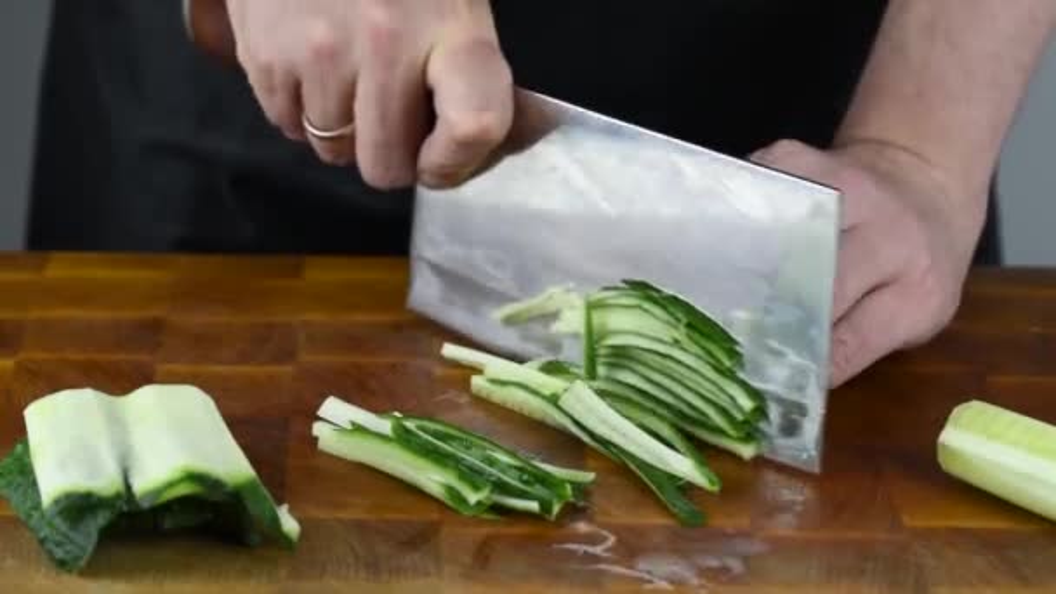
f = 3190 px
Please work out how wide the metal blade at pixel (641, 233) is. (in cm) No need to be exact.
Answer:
approximately 8 centimeters
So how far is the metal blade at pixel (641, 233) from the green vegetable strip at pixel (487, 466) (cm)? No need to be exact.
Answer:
approximately 11 centimeters
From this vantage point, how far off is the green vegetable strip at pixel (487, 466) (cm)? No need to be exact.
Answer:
approximately 110 centimeters
